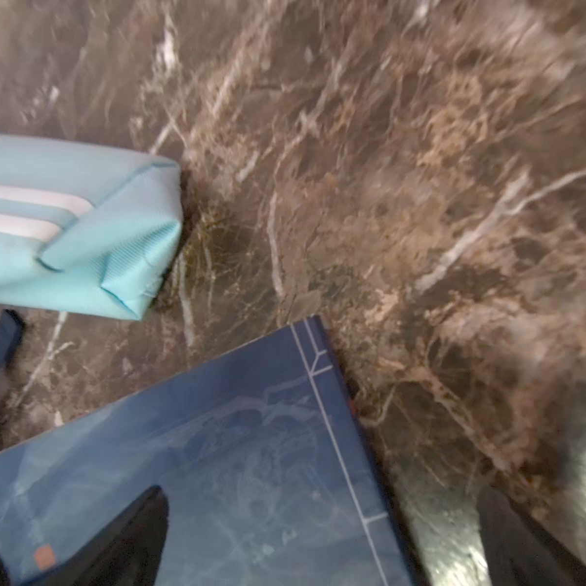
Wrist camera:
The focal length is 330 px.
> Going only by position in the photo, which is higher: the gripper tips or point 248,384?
point 248,384
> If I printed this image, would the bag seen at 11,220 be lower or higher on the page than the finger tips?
higher
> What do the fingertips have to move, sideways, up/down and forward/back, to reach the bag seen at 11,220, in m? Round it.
left by 0.11 metres / up by 0.06 metres / forward by 0.05 metres
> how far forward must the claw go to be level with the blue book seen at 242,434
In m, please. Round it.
0.04 metres
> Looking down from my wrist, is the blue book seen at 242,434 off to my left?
yes
